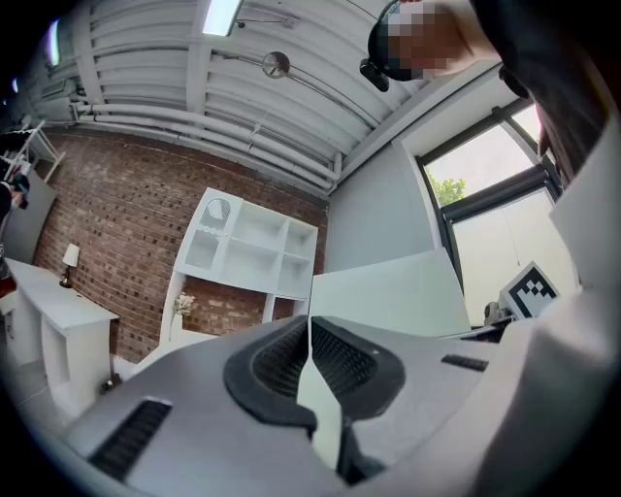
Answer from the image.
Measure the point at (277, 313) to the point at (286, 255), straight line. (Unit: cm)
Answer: 57.1cm
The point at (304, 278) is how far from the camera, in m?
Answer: 1.280m
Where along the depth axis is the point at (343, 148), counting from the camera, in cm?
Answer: 158.7cm
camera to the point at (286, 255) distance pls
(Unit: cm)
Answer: 119.2cm
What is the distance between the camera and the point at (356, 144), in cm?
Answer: 152.6cm
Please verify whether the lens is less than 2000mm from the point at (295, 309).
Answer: yes
